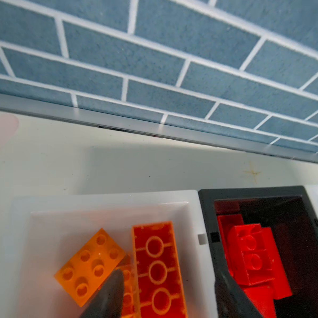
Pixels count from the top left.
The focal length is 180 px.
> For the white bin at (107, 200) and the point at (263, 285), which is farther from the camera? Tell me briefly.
Farther: the point at (263, 285)
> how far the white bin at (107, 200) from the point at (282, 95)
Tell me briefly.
Somewhere around 25.3 cm.
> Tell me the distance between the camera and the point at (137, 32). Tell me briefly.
Roughly 17.8 cm from the viewpoint.
